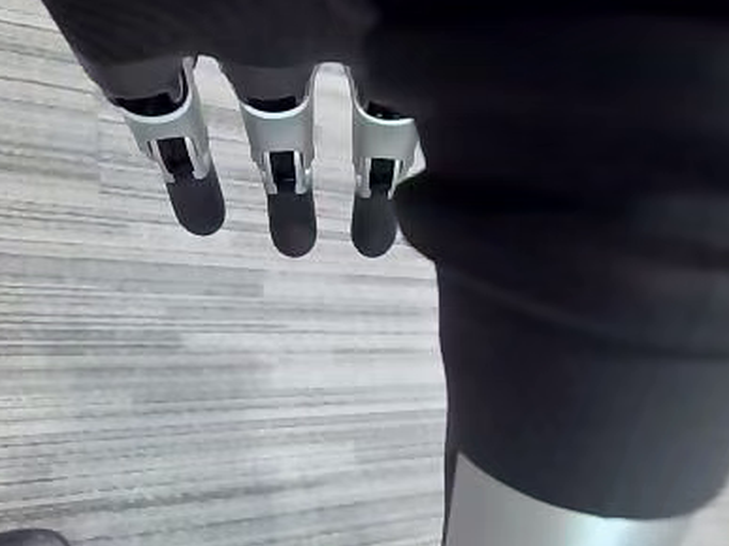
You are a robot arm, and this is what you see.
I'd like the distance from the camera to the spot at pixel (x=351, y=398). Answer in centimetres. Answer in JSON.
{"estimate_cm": 62.5}

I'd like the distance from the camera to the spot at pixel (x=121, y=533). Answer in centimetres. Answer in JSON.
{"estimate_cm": 51.1}

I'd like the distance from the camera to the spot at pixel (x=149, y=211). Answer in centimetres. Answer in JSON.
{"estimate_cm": 58.9}

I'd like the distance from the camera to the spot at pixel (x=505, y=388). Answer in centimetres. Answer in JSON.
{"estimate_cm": 6.1}

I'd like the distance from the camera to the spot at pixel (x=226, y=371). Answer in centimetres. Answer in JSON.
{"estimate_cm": 58.0}

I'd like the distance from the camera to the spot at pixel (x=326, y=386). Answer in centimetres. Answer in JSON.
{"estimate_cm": 61.7}

